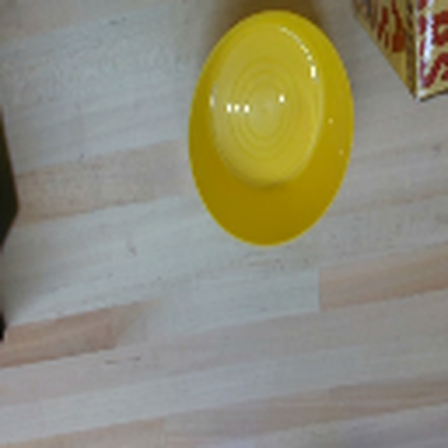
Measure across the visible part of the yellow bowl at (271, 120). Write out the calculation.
True size ≈ 12.0 cm
Edge pixels: (190, 127), (351, 127)
Size in the image = 351 - 190 = 161 px
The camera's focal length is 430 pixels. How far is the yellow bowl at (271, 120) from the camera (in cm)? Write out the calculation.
Distance from the camera = focal length × true size / size in the image = 430 × 12.0 / 161 = 32.0 cm
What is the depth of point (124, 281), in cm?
39.8
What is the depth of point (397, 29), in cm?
22.8
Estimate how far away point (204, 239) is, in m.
0.38
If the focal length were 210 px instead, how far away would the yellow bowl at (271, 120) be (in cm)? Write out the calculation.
Distance from the camera = focal length × true size / size in the image = 210 × 12.0 / 161 = 15.7 cm
